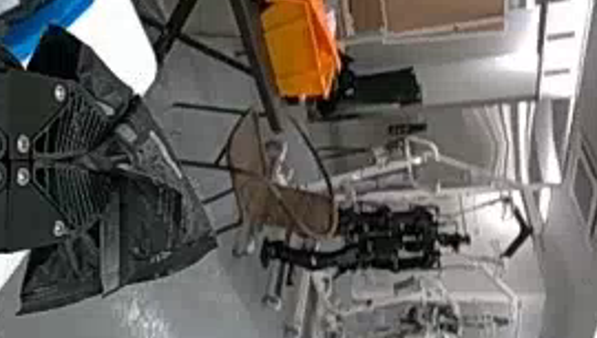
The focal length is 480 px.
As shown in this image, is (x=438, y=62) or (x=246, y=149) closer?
(x=246, y=149)

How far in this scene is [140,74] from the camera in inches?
29.46

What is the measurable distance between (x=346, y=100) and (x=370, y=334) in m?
2.59

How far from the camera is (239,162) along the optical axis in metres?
1.96

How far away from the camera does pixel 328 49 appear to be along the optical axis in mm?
1476

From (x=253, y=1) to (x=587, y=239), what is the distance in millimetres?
4870

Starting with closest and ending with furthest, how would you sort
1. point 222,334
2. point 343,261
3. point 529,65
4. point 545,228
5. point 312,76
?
point 312,76 < point 222,334 < point 343,261 < point 529,65 < point 545,228

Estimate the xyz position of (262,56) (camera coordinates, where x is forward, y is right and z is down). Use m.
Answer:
(1.410, -0.110, -0.334)

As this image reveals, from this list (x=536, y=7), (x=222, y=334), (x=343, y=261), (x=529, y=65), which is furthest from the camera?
(x=529, y=65)

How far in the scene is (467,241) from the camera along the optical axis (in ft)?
10.12

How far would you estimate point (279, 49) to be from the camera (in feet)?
4.72

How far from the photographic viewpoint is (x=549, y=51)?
4403mm

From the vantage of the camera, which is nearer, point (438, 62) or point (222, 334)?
point (222, 334)

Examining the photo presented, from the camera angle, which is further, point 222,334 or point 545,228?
point 545,228

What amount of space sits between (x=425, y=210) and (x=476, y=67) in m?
2.75

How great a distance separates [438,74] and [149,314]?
4234mm

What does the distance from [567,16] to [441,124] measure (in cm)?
154.8

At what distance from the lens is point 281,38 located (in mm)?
1413

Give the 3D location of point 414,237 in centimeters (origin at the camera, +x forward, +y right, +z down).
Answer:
(304.5, 71.3, 42.4)

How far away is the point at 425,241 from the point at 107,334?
6.399 ft

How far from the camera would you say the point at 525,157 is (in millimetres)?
5423

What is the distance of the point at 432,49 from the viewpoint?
17.323ft

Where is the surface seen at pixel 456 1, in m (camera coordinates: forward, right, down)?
(3.567, 1.154, -1.238)
